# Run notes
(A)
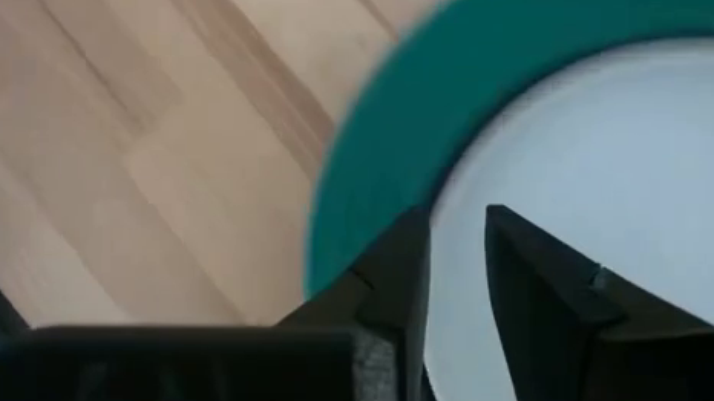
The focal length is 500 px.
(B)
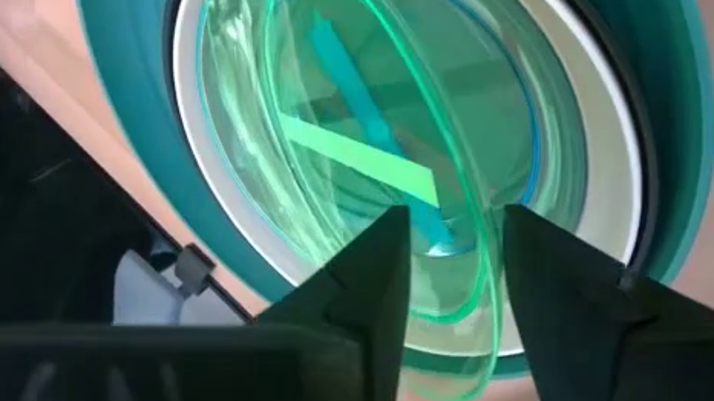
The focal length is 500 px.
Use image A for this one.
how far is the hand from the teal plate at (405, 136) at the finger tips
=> 9.4 centimeters
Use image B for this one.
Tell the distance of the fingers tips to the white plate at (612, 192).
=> 5.2 centimeters
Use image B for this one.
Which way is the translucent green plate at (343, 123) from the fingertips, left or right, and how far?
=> Left by 3.3 centimeters
